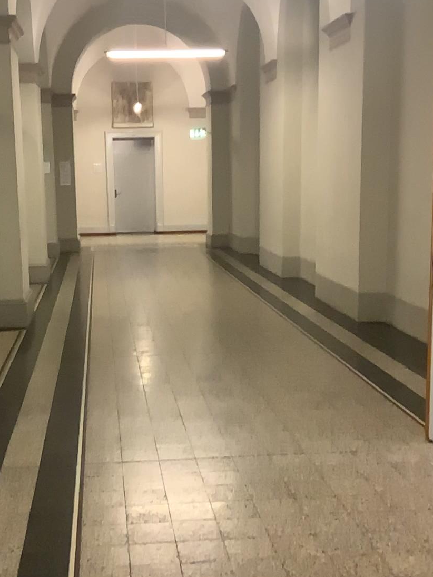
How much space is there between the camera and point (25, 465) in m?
4.44

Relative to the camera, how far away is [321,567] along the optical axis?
10.8ft

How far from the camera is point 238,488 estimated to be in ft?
13.4

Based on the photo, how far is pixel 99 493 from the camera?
13.3ft

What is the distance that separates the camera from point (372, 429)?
4956 millimetres

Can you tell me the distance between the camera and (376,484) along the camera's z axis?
4.13 meters
